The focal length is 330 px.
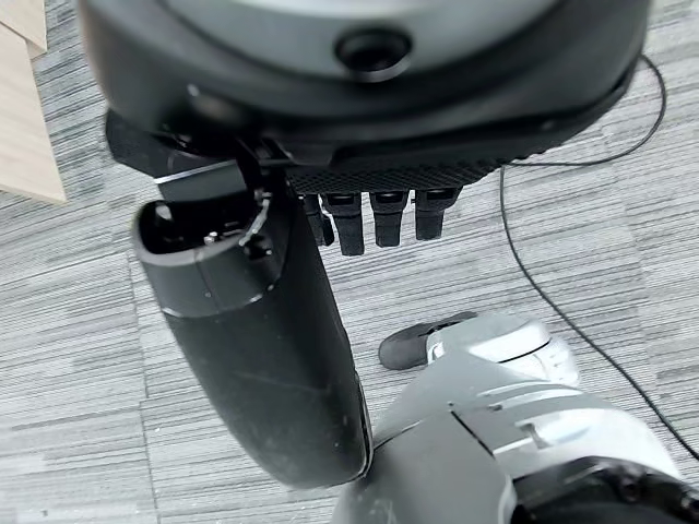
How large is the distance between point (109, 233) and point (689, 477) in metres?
1.20

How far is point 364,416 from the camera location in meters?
0.11

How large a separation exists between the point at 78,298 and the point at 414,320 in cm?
75.1

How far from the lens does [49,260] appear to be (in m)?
0.77

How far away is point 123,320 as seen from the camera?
72.5cm

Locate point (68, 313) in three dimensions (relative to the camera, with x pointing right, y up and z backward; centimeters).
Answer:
(-64.3, -9.0, -75.5)

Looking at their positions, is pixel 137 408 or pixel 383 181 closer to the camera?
pixel 383 181

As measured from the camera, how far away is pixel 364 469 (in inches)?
4.69

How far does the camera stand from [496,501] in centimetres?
8.1

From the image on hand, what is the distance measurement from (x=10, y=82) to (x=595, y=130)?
1119mm

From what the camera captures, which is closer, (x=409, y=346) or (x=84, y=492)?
(x=409, y=346)

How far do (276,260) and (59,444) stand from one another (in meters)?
1.02

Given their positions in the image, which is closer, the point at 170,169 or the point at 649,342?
the point at 170,169

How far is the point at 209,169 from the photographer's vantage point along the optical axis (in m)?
0.06

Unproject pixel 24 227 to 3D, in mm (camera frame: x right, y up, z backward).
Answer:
(-777, 113, -784)

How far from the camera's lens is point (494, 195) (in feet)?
1.90

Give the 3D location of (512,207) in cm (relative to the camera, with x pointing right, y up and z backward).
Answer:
(28.4, 11.6, -57.3)

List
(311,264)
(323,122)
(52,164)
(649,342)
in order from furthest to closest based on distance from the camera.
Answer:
(52,164) → (649,342) → (311,264) → (323,122)

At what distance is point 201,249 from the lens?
6.2cm

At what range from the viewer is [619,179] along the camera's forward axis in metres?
0.55

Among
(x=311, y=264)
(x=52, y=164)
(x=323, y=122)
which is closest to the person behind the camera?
(x=323, y=122)

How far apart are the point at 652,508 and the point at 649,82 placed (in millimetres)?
742

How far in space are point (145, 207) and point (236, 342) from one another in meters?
0.03
